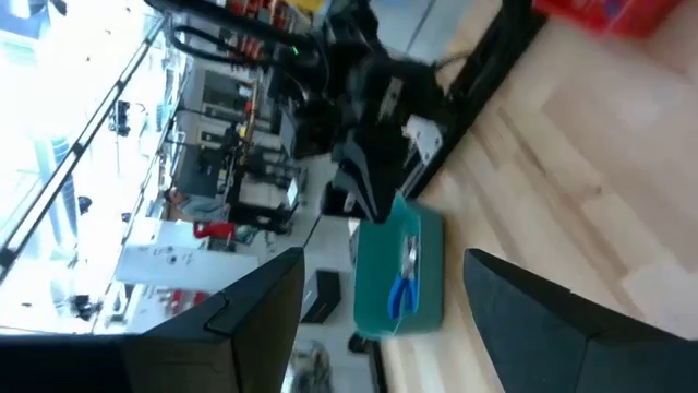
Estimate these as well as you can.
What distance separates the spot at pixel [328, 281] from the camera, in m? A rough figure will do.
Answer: ~2.96 m
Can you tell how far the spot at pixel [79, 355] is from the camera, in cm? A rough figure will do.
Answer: ~4 cm
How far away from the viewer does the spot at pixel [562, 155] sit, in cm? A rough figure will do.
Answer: ~36 cm
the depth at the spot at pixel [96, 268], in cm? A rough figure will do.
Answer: ~409 cm
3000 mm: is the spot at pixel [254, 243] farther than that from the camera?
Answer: yes
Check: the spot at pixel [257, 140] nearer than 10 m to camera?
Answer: yes
